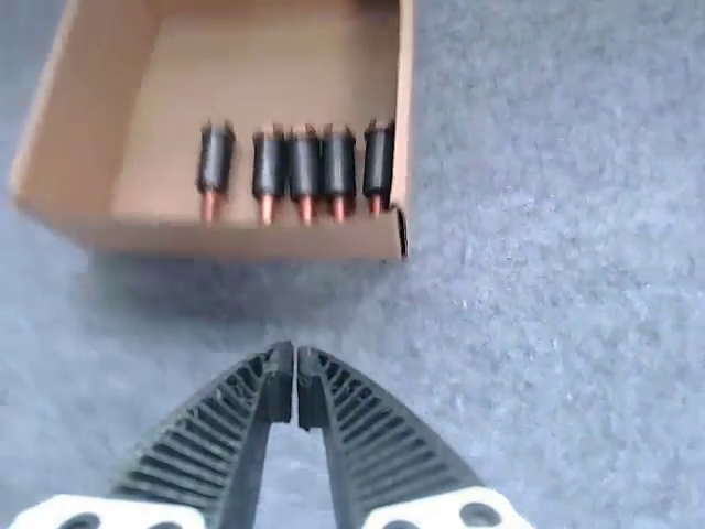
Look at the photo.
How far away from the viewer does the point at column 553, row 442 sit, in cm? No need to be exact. 22
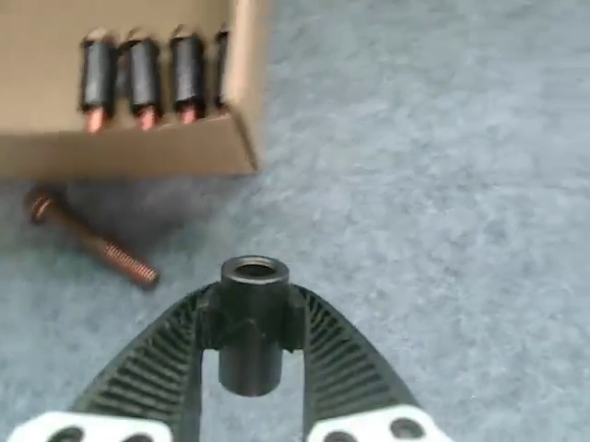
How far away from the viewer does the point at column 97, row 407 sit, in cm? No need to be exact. 8
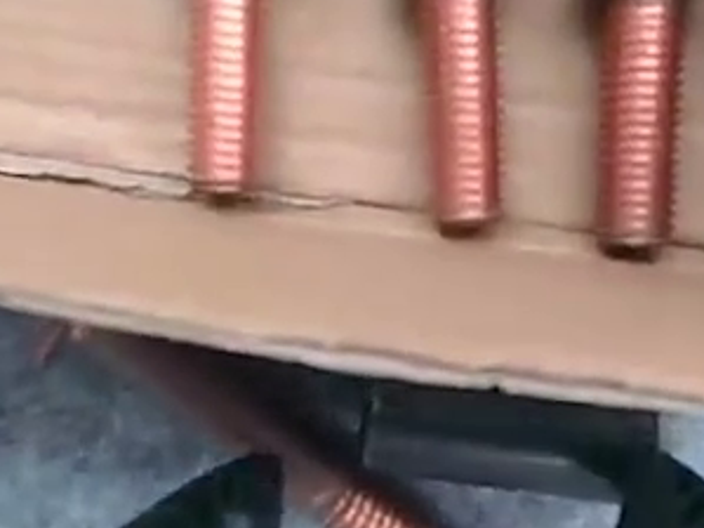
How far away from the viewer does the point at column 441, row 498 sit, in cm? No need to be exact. 14
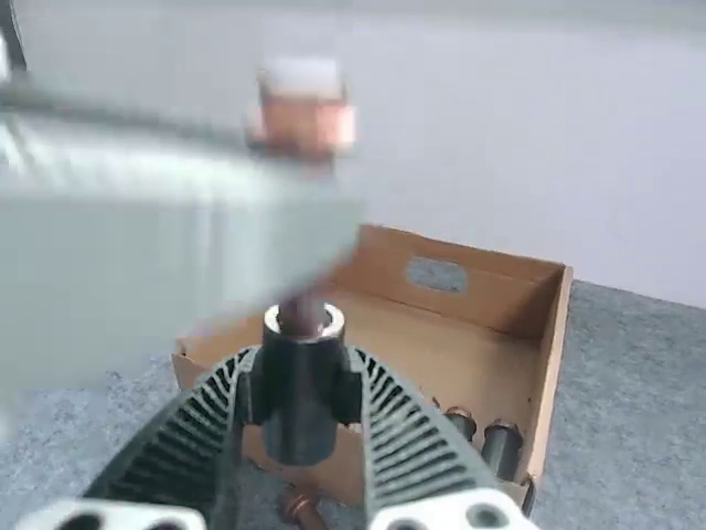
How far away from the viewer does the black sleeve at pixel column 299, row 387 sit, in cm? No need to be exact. 11
